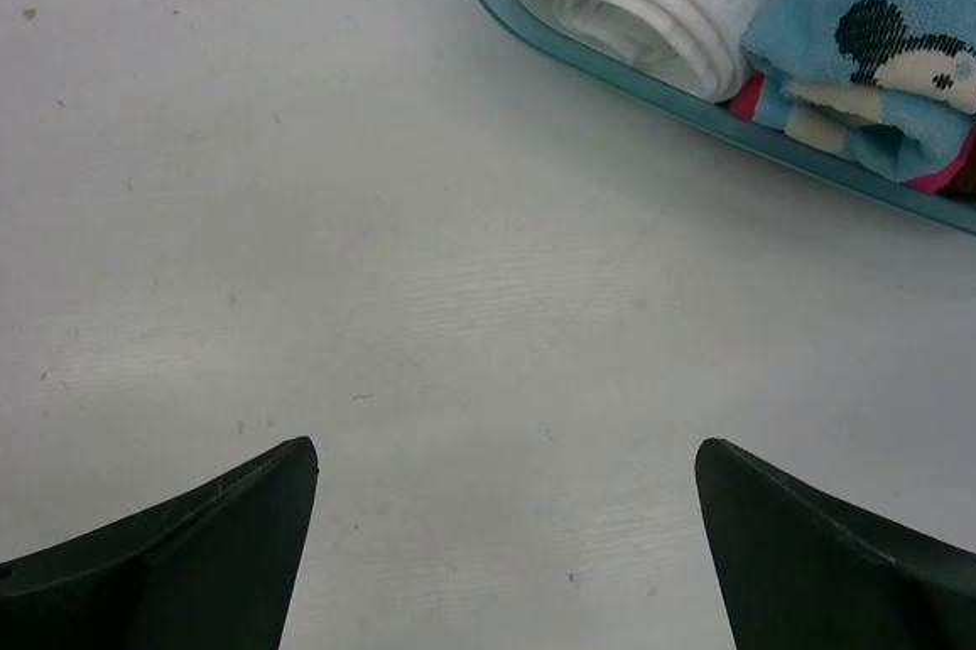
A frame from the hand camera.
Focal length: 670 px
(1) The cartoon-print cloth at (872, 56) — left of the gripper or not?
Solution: nope
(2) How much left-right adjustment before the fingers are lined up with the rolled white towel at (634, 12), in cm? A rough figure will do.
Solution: right 5 cm
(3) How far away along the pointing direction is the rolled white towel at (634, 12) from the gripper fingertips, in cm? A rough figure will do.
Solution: around 18 cm
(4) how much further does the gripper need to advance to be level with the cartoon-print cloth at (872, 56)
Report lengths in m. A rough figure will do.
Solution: around 0.14 m
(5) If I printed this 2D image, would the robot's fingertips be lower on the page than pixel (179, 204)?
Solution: yep
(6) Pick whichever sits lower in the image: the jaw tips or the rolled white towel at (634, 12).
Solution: the jaw tips
